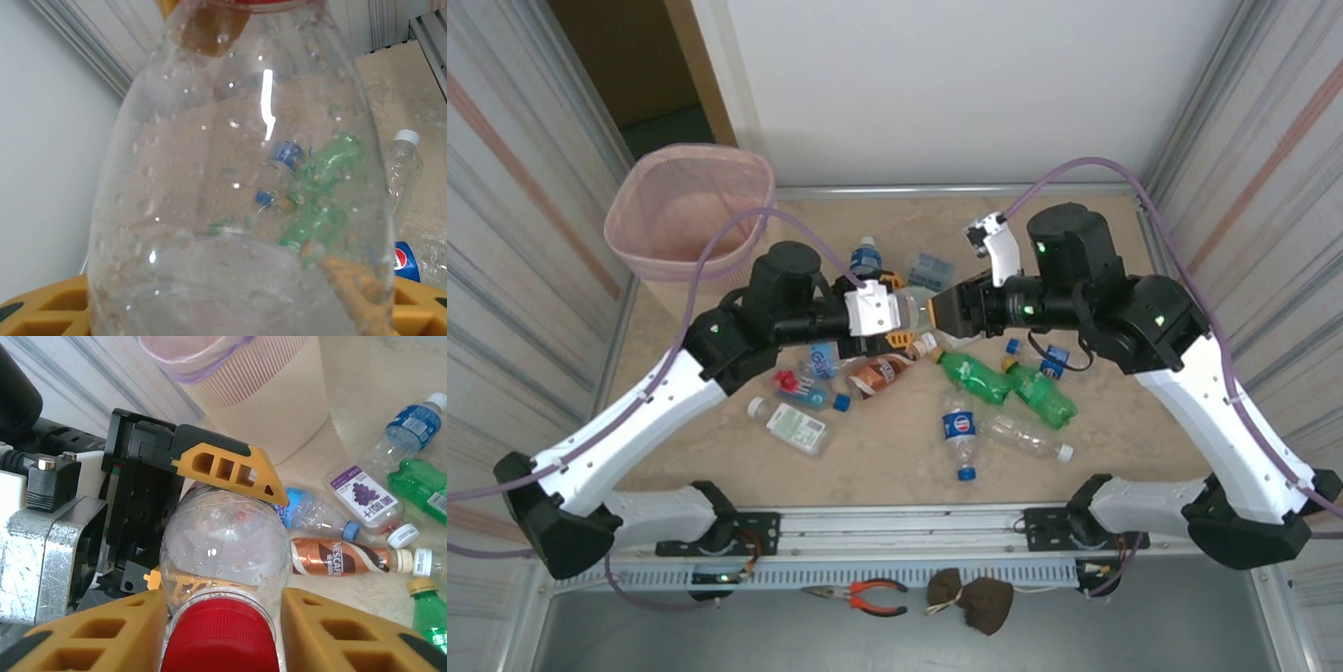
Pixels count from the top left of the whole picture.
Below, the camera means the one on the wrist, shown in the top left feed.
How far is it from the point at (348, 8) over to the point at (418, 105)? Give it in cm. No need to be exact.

Looks like 27 cm.

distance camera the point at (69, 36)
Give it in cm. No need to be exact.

I'd estimate 69 cm.

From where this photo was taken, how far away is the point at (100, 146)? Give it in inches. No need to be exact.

About 31 in.

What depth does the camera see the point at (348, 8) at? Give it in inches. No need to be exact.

23 in from the camera.

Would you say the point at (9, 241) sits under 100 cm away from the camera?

yes

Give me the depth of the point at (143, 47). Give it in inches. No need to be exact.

Somewhere near 28 in.

